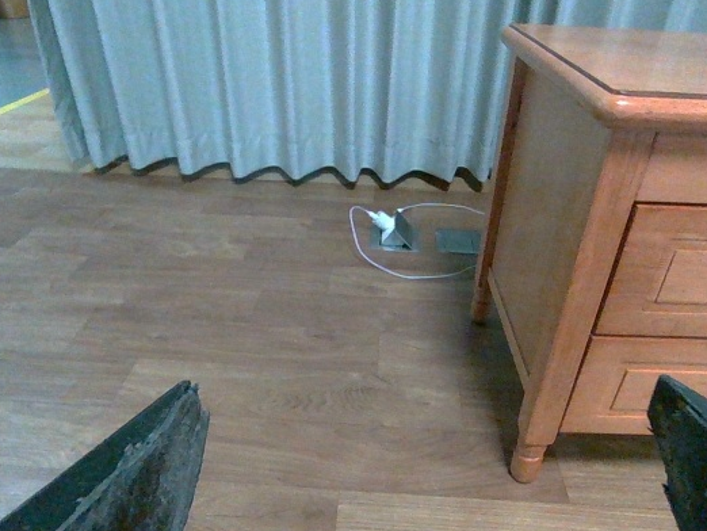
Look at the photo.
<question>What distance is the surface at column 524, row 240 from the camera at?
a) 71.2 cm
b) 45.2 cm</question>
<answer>a</answer>
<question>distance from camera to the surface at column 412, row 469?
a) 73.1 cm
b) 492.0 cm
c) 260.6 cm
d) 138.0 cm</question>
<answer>a</answer>
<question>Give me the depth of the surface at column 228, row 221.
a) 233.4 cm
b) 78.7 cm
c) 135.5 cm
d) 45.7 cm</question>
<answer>c</answer>
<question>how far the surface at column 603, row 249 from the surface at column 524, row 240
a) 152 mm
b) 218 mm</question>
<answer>b</answer>
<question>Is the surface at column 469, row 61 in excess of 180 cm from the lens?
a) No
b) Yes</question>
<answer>a</answer>
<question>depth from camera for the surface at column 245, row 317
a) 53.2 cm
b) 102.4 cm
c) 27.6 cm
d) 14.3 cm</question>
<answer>b</answer>
